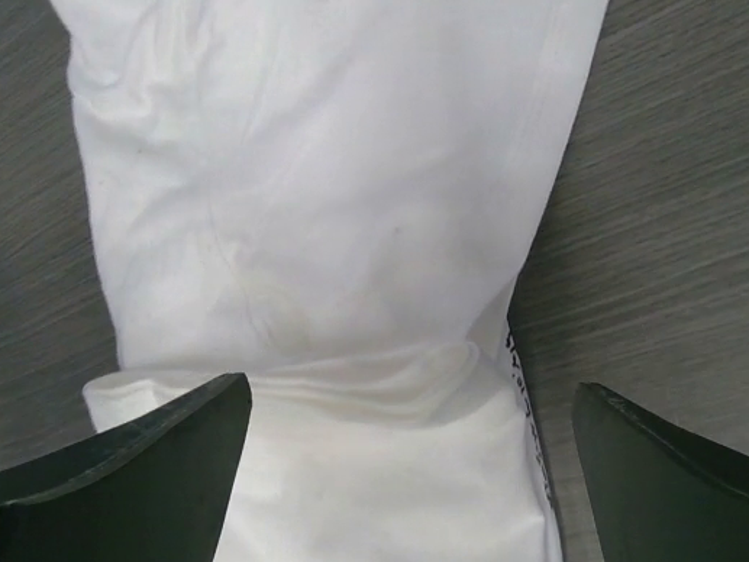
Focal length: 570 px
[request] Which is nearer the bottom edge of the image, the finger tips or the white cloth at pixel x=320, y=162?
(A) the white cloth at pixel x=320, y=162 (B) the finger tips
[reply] (B) the finger tips
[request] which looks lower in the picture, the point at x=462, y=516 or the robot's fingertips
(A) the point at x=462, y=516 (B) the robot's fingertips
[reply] (A) the point at x=462, y=516
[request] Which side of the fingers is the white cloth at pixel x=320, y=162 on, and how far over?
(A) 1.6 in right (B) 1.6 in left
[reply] (B) 1.6 in left
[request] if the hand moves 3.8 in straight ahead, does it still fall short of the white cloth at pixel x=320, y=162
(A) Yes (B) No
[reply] (A) Yes
